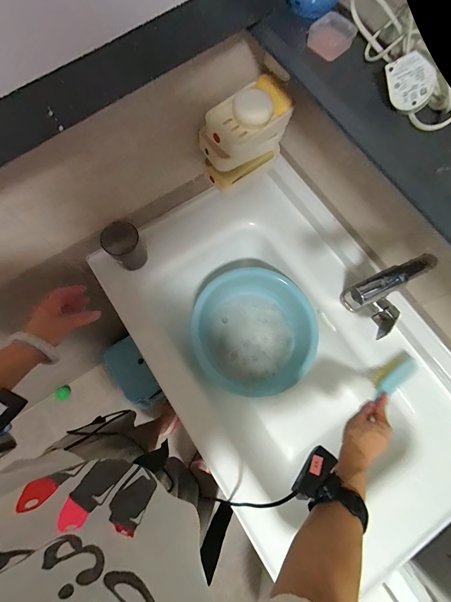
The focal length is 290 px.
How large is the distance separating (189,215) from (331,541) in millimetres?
625

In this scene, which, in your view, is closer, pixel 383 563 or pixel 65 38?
pixel 65 38

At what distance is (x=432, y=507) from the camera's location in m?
0.530

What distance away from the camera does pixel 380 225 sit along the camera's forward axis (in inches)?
21.14

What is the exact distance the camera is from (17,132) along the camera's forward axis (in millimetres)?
282

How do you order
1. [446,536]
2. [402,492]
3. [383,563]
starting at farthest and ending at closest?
1. [446,536]
2. [402,492]
3. [383,563]

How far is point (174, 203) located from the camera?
660 mm

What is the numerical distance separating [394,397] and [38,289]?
781 mm

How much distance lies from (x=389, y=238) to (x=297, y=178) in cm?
22.1

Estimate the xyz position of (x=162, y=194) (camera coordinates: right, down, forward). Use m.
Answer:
(-0.131, -0.221, 0.599)

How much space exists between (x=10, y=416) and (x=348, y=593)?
0.434 meters

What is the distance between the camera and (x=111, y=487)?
356 millimetres

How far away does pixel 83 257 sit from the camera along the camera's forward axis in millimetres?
621

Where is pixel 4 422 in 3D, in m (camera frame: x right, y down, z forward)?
(-0.279, 0.154, 0.364)

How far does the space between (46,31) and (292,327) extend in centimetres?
65.2

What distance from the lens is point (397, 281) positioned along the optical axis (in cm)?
35.6

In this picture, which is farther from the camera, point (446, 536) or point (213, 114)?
point (446, 536)

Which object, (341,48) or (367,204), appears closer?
(341,48)

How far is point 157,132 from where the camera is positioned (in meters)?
0.470

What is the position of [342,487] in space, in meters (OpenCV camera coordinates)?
(0.151, 0.241, 0.372)

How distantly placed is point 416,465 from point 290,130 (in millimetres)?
714

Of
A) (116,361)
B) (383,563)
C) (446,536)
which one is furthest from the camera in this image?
(116,361)

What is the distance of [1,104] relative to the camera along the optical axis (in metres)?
0.259
